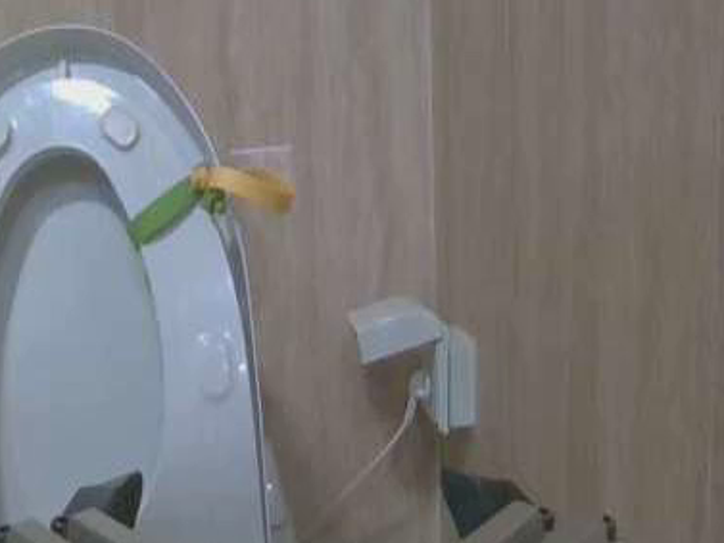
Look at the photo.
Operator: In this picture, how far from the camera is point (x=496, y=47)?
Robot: 29.4 in
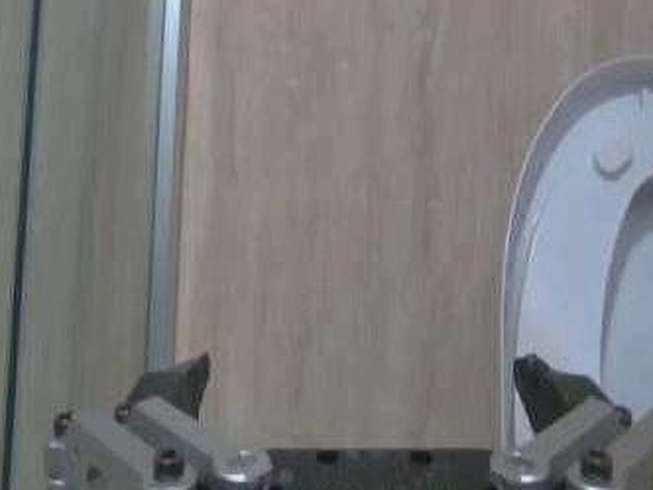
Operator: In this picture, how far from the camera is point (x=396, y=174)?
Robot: 36.8 in
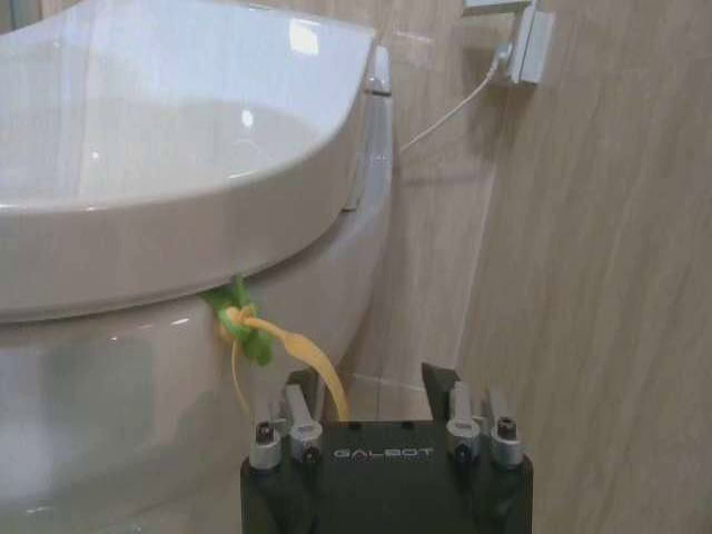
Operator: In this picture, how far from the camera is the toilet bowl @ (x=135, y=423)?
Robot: 7.4 in
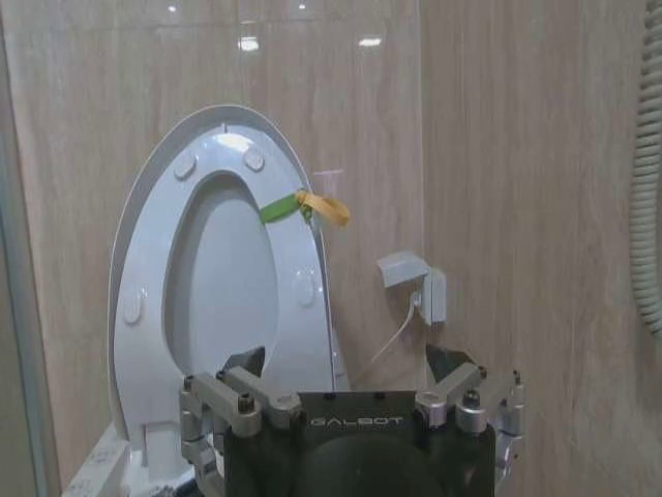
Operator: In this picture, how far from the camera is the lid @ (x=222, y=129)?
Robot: 25.3 in
